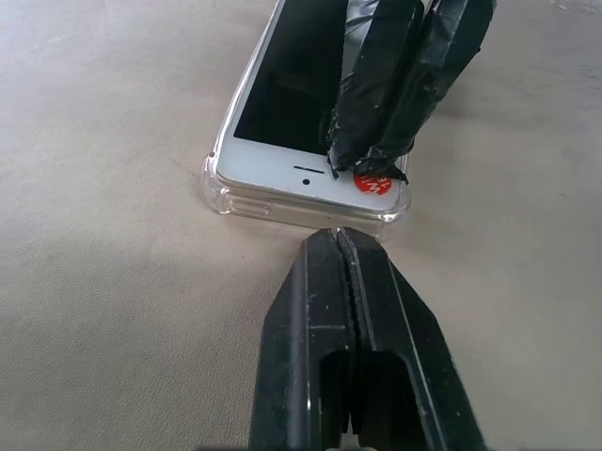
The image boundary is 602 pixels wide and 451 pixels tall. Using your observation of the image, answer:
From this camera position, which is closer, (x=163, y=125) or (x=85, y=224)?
(x=85, y=224)

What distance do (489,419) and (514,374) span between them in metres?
0.013

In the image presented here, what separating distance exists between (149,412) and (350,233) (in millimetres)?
61

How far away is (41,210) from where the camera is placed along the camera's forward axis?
10.4 cm

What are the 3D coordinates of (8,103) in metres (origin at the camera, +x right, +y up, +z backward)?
(-0.102, 0.043, -0.127)

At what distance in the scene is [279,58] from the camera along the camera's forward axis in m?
0.135

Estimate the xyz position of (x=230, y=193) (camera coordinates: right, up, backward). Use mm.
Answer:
(-20, 10, -107)

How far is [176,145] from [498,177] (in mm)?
105

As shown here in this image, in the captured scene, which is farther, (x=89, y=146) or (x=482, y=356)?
(x=89, y=146)

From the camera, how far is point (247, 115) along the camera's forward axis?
120 mm

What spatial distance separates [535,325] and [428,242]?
0.033 metres

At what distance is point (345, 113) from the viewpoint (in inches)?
3.87

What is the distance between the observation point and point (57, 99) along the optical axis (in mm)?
130

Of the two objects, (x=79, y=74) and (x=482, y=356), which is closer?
(x=482, y=356)

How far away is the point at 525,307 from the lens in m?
0.094

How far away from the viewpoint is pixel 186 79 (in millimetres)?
139

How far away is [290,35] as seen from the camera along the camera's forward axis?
0.141 meters

